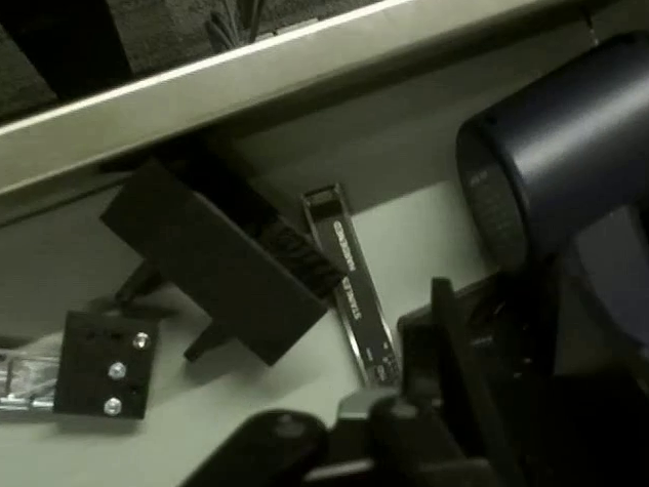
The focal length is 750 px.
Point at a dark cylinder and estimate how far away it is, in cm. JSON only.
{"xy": [580, 145], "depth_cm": 26.0}
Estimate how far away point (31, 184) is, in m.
0.21
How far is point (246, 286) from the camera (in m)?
0.25
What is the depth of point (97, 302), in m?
0.28
